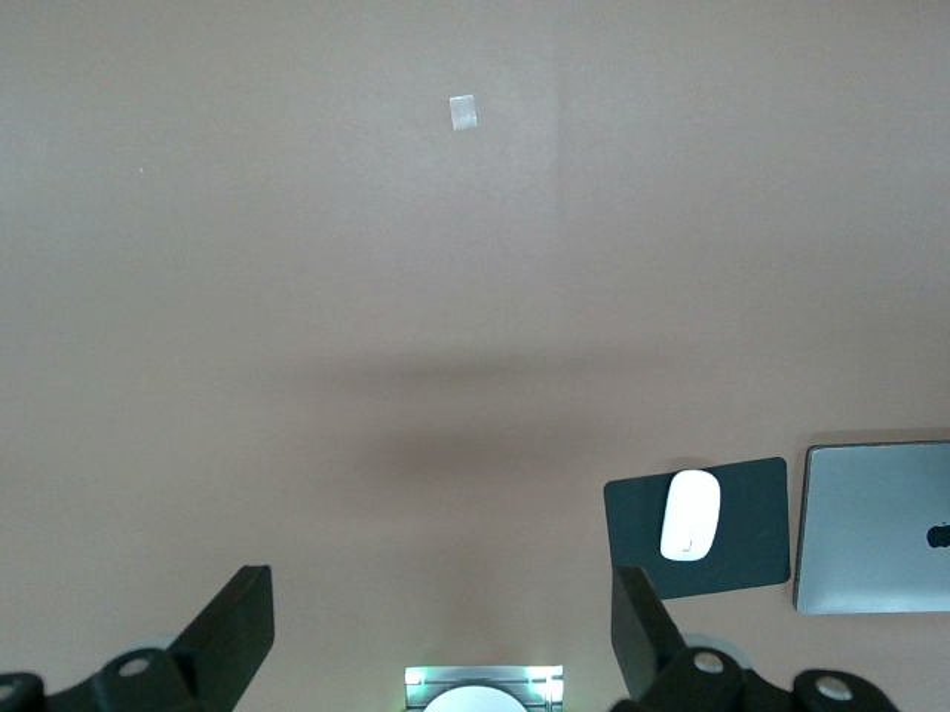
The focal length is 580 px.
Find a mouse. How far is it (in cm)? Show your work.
Location: (690, 513)
Edge pixels: (666, 512), (717, 520)
Size in the image = √((717 - 666)² + (520 - 512)²) = 52 px
Physical size ≈ 5.9 cm
Depth = focal length · physical size / size in the image = 580 · 5.9 / 52 = 65.8 cm
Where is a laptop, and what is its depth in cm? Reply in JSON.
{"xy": [876, 525], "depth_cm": 64.9}
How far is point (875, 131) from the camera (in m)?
0.558
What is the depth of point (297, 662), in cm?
71.7
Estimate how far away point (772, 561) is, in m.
0.668
